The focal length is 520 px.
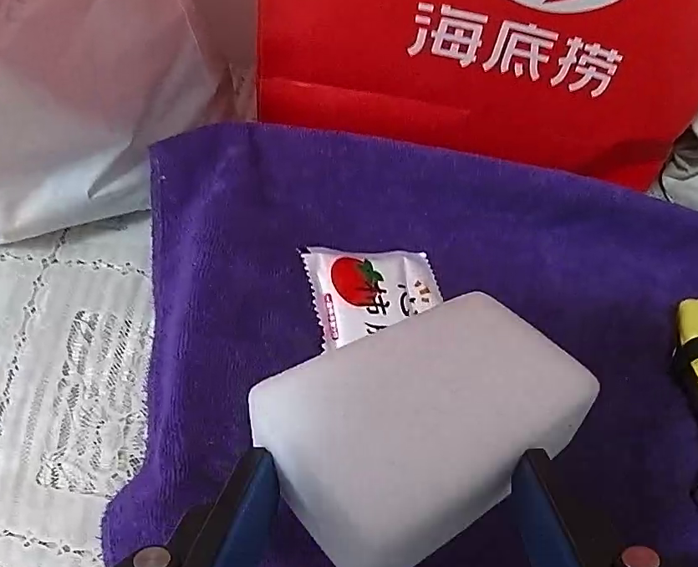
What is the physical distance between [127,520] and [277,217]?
0.418 ft

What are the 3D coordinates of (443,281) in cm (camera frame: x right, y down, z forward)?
(4.2, -0.1, 22.4)

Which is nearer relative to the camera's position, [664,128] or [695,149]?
[664,128]

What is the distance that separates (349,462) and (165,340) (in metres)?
0.09

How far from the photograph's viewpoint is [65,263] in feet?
0.69

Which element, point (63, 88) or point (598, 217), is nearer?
point (63, 88)

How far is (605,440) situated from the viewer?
0.19m

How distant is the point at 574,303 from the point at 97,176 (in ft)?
0.73

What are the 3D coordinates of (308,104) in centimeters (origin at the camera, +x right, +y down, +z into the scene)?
(-2.0, -8.5, 23.4)

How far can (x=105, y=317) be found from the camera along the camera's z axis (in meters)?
0.20

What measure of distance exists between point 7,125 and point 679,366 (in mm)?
296

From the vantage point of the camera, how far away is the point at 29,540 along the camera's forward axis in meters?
0.14

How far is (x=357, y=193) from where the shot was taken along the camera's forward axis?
0.22m

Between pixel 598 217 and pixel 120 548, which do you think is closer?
pixel 120 548

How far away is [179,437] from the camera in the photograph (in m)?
0.14

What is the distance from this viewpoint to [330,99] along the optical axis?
231 mm

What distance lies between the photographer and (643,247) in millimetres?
246

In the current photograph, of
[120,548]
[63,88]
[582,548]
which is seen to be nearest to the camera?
[582,548]

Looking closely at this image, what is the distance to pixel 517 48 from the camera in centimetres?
19.9

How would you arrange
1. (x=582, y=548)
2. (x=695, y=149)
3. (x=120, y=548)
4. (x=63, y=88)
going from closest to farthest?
1. (x=582, y=548)
2. (x=120, y=548)
3. (x=63, y=88)
4. (x=695, y=149)

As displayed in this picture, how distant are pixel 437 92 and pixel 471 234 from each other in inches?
2.70

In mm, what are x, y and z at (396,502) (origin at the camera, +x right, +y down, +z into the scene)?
(9, 45, 98)

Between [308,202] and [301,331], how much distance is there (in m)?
0.06
